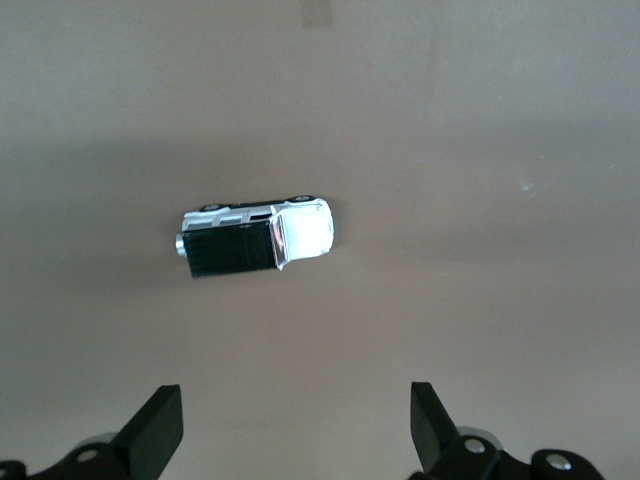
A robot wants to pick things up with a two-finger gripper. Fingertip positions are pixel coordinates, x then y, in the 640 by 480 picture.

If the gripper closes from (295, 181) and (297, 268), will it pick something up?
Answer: Yes

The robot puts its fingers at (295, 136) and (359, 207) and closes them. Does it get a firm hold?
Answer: No

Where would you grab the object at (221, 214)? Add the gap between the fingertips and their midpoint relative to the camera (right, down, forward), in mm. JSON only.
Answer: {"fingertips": [[250, 275], [253, 188]], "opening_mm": 82, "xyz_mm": [-62, -9, 341]}

